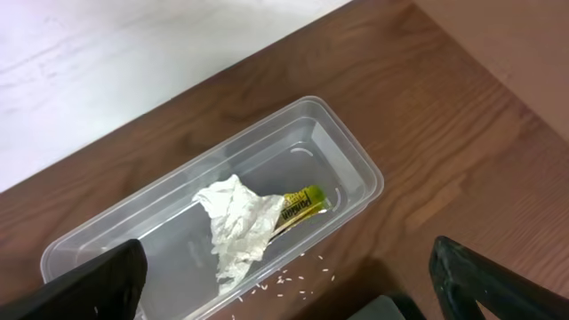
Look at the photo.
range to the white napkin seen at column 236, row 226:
13 inches
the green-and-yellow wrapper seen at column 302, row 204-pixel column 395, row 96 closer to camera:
The green-and-yellow wrapper seen at column 302, row 204
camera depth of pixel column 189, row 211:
15 inches
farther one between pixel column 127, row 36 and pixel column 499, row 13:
Pixel column 499, row 13
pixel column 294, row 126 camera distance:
14 inches
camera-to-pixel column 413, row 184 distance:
15 inches
